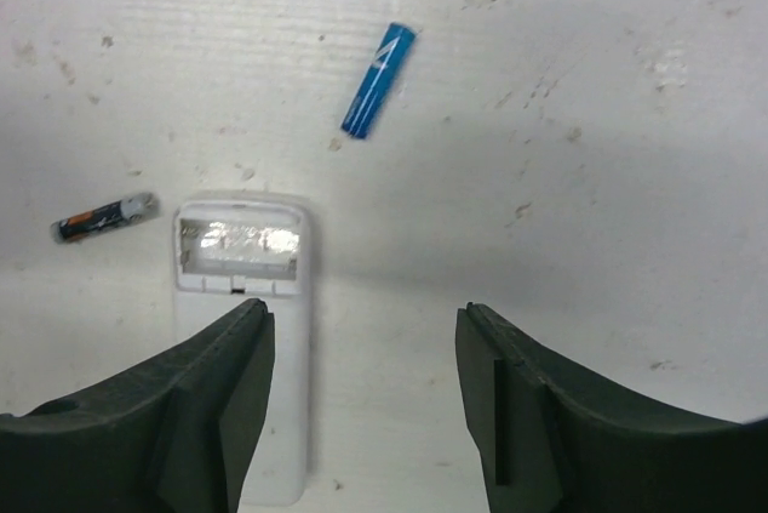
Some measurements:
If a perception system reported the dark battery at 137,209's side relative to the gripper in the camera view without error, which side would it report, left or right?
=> left
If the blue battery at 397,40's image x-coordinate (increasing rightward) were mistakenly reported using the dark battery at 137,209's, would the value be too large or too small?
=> too small
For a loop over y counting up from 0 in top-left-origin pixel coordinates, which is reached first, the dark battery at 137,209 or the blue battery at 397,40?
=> the blue battery
